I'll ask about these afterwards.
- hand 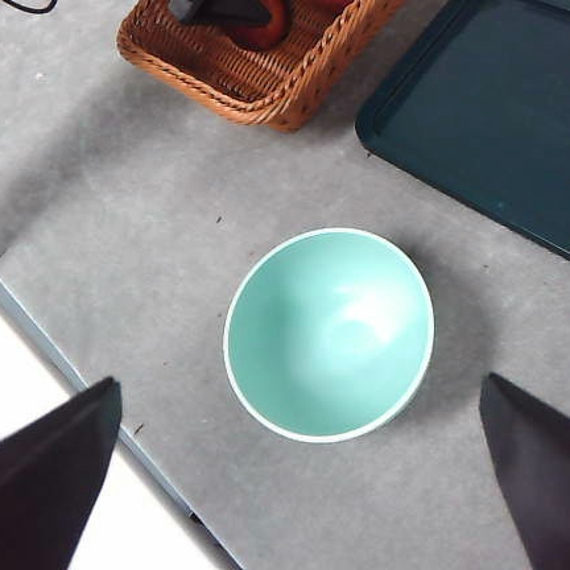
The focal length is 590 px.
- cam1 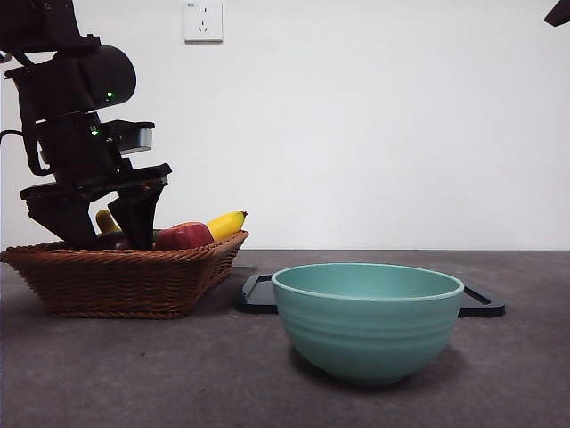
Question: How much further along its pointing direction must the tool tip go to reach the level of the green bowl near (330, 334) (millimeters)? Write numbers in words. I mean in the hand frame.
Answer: two hundred twenty-eight millimetres

